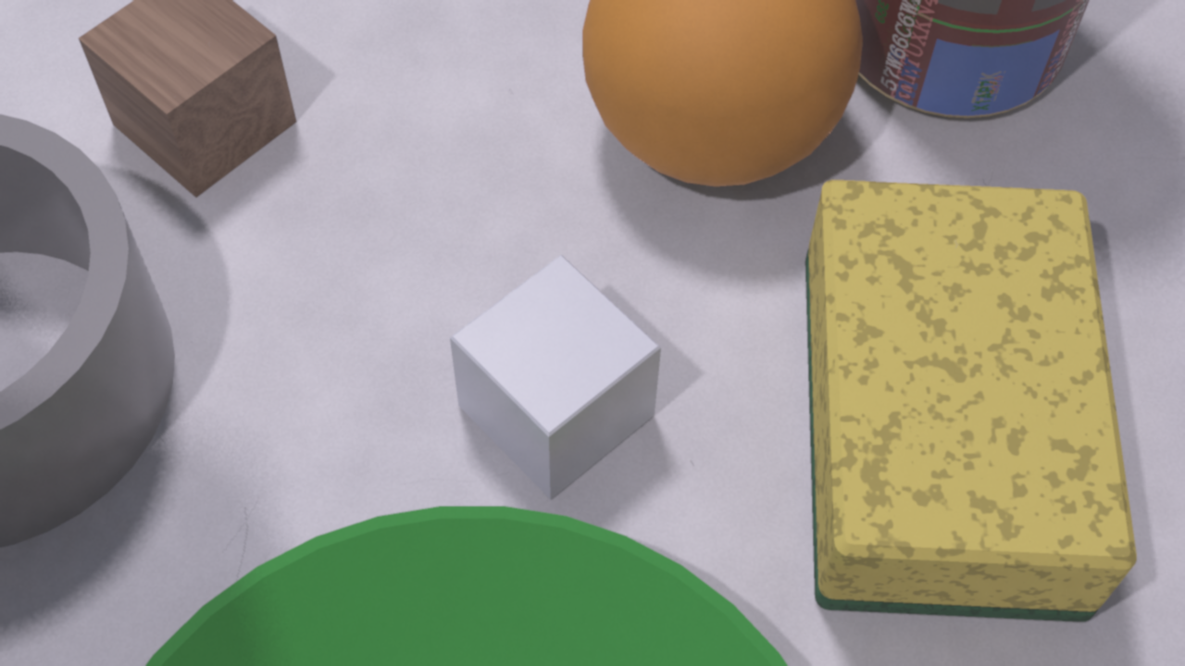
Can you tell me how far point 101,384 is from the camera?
347mm

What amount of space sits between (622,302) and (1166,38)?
18.1 centimetres

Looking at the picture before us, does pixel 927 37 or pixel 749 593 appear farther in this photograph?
pixel 927 37

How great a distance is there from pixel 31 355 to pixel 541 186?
13.7cm

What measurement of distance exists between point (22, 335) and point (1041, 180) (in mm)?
269

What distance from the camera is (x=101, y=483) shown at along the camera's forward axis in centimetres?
36.9

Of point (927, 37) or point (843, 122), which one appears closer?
point (927, 37)

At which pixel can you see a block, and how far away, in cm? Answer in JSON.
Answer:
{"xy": [191, 84], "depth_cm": 39.2}

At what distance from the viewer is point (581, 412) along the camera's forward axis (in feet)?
1.145

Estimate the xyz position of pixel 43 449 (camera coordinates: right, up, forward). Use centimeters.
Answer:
(-12.0, -2.5, 34.2)

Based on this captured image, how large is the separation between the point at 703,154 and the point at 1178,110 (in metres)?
0.146

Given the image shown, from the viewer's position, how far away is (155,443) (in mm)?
380

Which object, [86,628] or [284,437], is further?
[284,437]

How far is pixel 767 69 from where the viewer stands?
371 millimetres

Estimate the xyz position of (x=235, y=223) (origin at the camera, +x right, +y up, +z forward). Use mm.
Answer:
(-94, 29, 413)

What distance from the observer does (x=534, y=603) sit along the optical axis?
0.346 m

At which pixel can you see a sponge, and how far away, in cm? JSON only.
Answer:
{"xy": [961, 405], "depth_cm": 34.9}

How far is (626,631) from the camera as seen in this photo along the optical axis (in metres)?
0.342

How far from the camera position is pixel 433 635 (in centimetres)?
34.7
